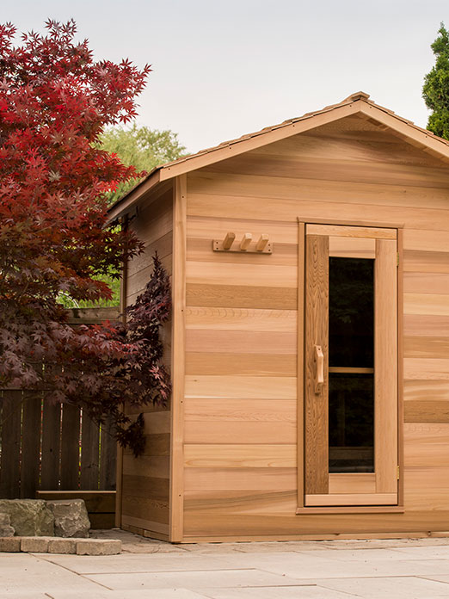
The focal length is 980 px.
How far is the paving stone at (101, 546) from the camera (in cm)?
648.8
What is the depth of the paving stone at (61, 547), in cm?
656.6
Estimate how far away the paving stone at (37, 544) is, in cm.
659.0
